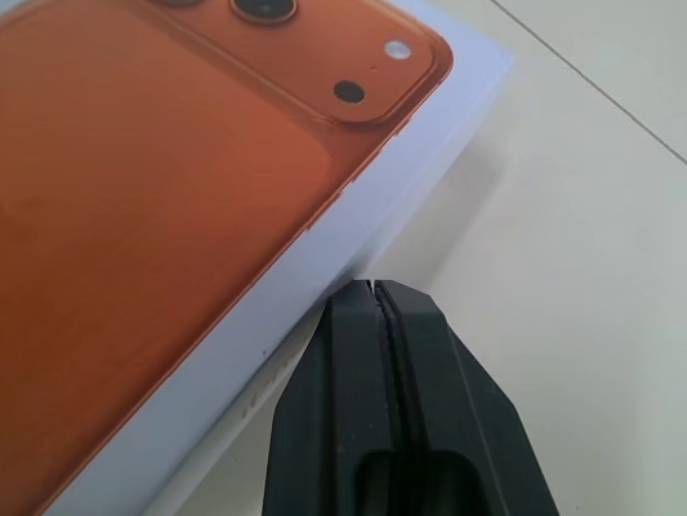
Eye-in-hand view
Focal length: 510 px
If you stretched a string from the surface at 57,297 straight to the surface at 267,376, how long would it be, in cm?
It comes to 3.5 centimeters.
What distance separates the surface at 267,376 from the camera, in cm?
The depth is 8.4 centimeters.
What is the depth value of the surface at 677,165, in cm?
21.6 centimeters from the camera.
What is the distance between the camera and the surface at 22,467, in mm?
64 millimeters from the camera.
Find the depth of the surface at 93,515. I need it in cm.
Its depth is about 6.4 centimeters.
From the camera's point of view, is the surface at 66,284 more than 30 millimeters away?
yes
